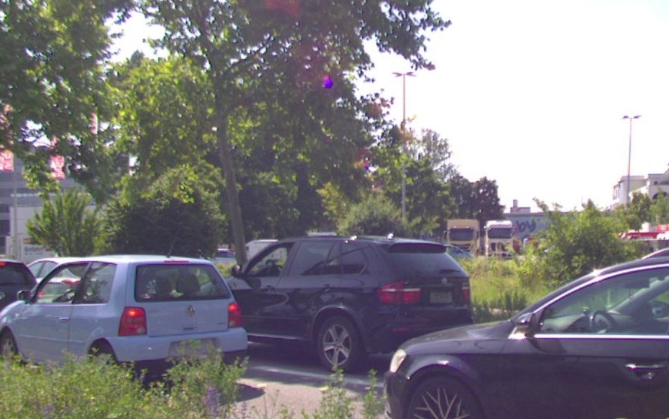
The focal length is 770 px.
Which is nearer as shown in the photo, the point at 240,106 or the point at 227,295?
the point at 227,295

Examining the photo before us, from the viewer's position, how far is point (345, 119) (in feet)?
62.6

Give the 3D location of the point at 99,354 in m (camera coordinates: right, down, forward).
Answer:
(-2.34, 1.42, 7.91)

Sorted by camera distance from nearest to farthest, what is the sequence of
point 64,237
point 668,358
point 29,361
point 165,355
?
point 668,358 < point 165,355 < point 29,361 < point 64,237

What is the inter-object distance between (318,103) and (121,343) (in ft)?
40.8

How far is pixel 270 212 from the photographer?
241ft

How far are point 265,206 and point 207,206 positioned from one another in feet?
122

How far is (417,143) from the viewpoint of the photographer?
18.7 m

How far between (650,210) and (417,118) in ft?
157

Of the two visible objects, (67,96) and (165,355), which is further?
(67,96)

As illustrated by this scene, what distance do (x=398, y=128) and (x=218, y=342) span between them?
11.3 meters

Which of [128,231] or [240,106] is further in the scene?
[128,231]

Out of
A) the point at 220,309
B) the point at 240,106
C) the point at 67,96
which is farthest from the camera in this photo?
the point at 67,96

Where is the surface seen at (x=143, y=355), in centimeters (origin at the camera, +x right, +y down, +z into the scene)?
(-186, 140, 766)

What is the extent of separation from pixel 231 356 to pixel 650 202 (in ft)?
188

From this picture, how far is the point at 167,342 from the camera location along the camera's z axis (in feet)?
25.8

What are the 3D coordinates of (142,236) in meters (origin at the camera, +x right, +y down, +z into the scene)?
(-8.41, 1.21, 34.92)

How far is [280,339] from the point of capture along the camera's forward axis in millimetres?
10306

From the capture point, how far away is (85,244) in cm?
4242

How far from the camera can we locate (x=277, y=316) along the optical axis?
10.4 meters

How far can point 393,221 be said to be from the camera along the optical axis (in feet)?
90.1

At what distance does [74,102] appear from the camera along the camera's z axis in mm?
27307

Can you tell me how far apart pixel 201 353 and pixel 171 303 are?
593 millimetres
